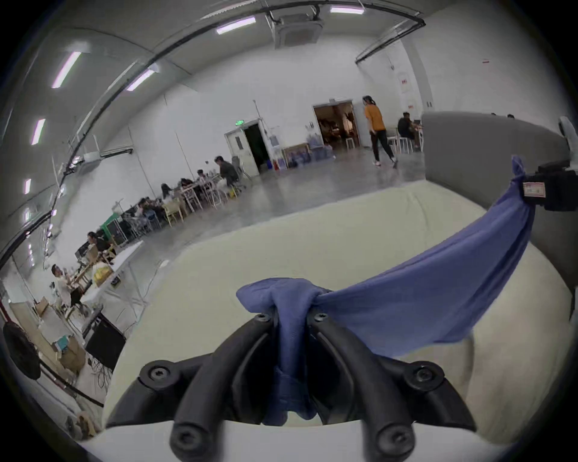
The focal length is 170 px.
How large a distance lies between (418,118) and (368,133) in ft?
8.30

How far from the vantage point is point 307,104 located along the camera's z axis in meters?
5.24

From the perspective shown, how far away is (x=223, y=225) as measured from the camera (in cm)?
296.7

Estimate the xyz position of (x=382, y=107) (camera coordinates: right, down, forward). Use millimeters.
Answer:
(3852, -5152, 5179)

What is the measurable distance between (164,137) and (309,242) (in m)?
8.00

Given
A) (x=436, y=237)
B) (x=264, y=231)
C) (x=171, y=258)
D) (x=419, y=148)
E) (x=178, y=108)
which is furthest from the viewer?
(x=178, y=108)

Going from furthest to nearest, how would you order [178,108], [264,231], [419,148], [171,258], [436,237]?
[178,108] > [419,148] > [171,258] > [264,231] > [436,237]

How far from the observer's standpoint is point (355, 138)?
6.33 m

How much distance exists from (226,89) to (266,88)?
4.924 ft

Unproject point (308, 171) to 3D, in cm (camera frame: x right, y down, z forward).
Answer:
(55.5, -175.1, 475.9)

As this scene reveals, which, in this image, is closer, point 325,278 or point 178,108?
point 325,278

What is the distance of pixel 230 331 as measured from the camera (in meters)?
0.48

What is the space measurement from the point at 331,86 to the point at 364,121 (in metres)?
1.89

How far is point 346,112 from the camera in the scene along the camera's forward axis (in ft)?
18.84

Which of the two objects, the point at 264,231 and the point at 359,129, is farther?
the point at 359,129

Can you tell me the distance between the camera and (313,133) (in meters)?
5.80

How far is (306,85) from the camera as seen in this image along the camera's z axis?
4847mm

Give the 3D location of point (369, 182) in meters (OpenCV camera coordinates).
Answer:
(1.449, -0.892, 2.793)

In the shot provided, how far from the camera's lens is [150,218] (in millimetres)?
4340

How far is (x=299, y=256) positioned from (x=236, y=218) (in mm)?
2627

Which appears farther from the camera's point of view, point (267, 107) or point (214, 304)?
point (267, 107)

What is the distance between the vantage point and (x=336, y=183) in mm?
3170

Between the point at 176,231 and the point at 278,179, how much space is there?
315.1 centimetres
